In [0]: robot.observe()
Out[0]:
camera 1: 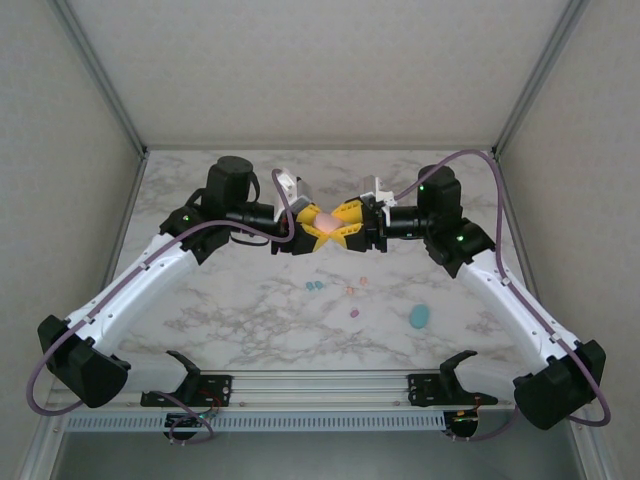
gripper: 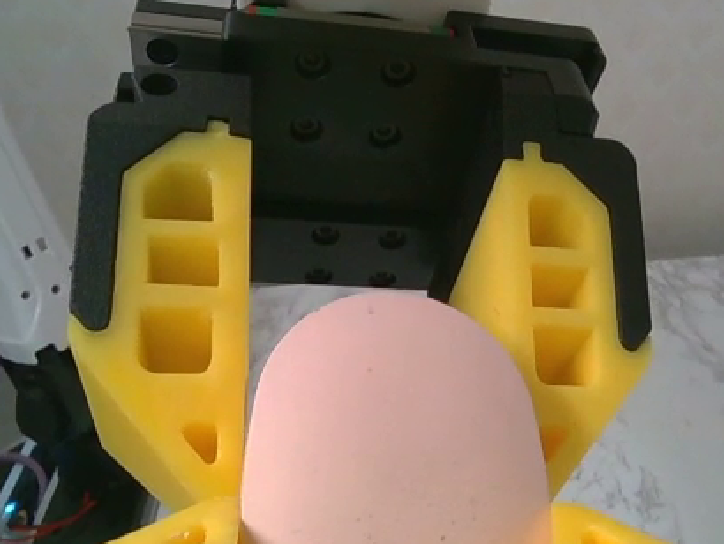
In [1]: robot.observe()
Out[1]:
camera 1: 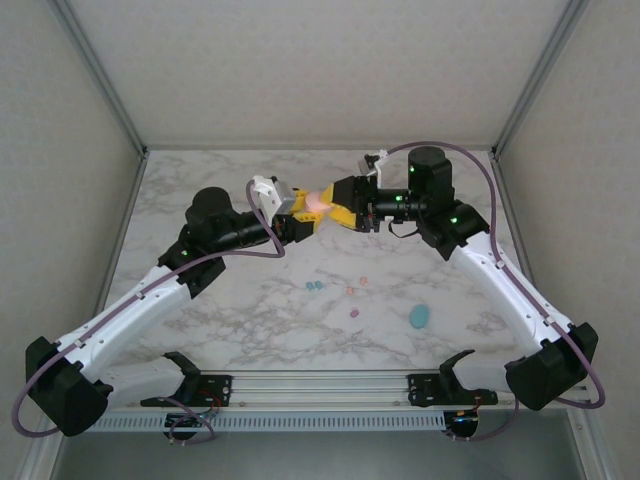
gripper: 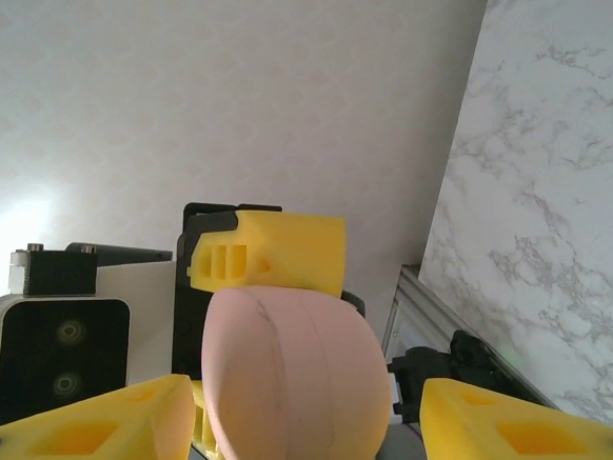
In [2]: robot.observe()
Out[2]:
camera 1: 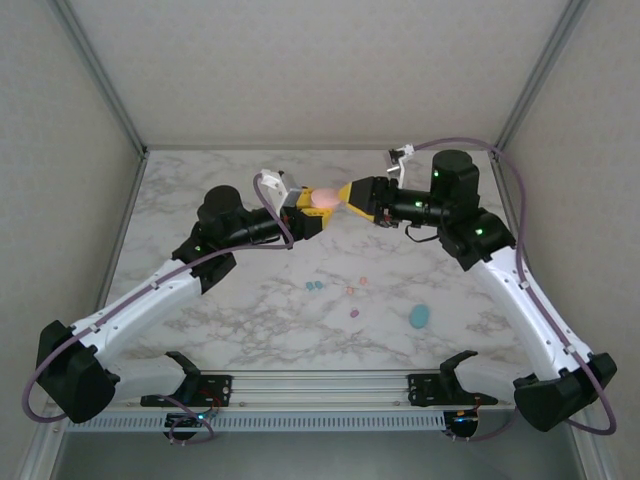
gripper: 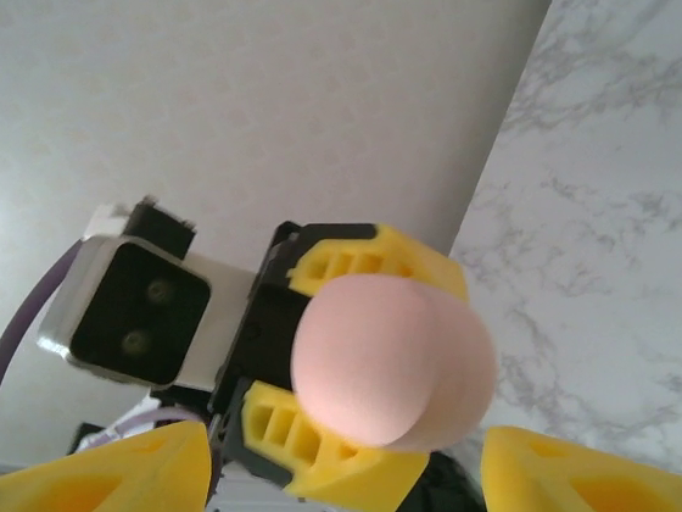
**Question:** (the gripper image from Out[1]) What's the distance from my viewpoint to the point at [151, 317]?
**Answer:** 168 mm

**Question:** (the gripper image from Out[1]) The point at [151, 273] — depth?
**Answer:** 174 mm

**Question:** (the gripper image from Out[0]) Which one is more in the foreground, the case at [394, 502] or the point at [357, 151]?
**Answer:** the case at [394, 502]

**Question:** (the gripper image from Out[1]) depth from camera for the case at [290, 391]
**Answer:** 70 mm

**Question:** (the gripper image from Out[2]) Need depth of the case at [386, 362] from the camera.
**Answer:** 103 mm

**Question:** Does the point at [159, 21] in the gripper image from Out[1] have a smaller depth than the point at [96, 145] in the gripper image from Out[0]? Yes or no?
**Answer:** no

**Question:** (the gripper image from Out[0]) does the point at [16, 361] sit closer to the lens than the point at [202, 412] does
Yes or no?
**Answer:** no

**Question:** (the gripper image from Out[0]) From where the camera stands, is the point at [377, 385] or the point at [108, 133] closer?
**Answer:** the point at [377, 385]

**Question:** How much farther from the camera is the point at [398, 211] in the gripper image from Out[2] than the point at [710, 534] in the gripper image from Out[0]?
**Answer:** 327 mm

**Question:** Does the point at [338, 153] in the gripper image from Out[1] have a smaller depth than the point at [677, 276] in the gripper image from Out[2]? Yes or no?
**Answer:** no

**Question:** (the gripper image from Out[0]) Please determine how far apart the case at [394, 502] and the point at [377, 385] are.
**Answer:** 16 mm

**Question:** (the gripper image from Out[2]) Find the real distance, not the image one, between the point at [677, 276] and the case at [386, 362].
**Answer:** 441 mm

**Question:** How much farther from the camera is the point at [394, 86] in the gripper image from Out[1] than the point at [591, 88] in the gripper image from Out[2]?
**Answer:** 101 mm

